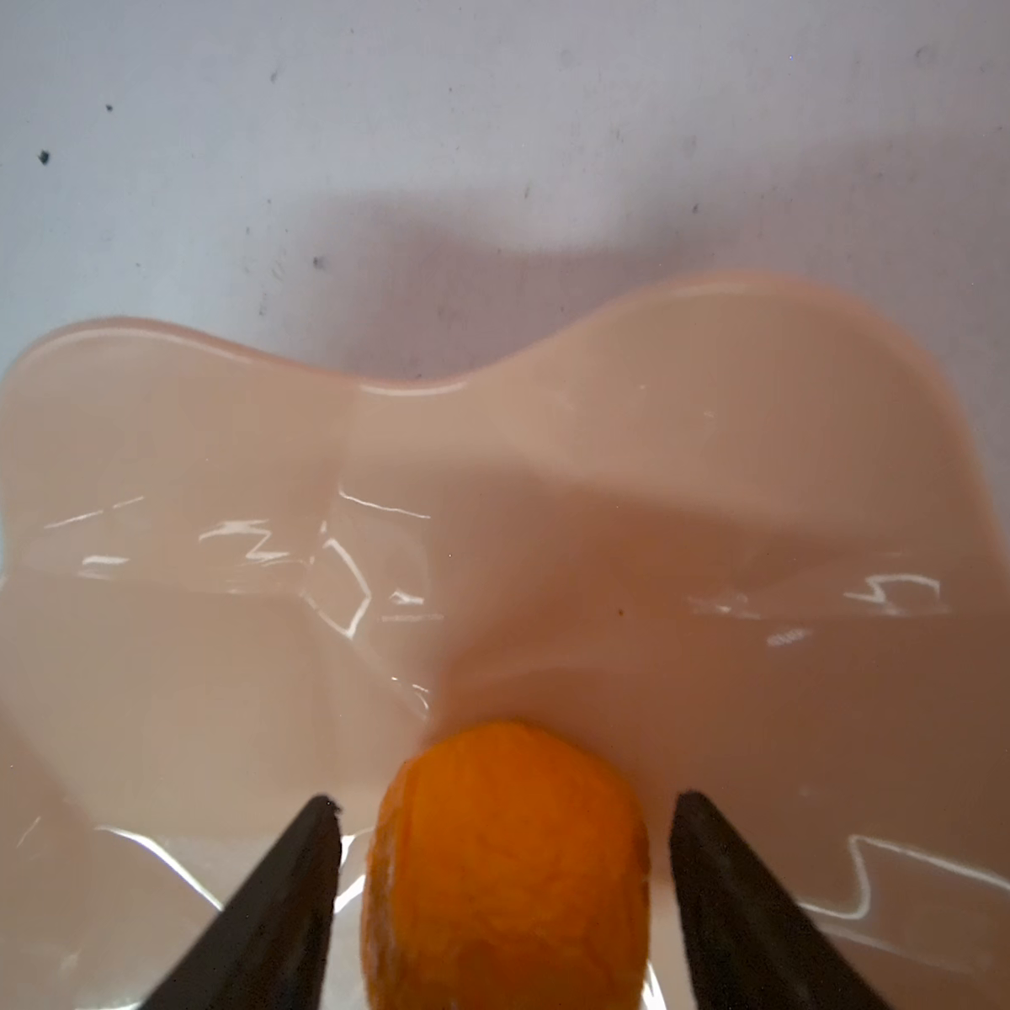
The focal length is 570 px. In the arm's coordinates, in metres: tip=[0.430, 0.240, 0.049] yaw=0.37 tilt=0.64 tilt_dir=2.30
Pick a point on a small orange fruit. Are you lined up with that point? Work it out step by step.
Small orange fruit: pixel (503, 916)
Where the gripper would land if lowered straight down: (493, 825)
Offset right in the image ≈ 0.005 m
Offset up in the image ≈ -0.005 m
Image right, in the arm's axes = (cos(yaw), sin(yaw)) = (cos(0.37), sin(0.37)) = (0.932, 0.362)
Image up, in the arm's axes = (-sin(yaw), cos(yaw)) = (-0.362, 0.932)
Move = offset right * image right + offset up * image up = 0.005 * (0.932, 0.362) + (-0.005) * (-0.362, 0.932) = (0.006, -0.003) m
New position = tip + move = (0.430, 0.240) + (0.006, -0.003) = (0.436, 0.237) m
Distance to move = sqrt(0.006^2 + (-0.003)^2) = 0.007 m
Lined up (within 0.02 m)? 0.007 < 0.02, so yes
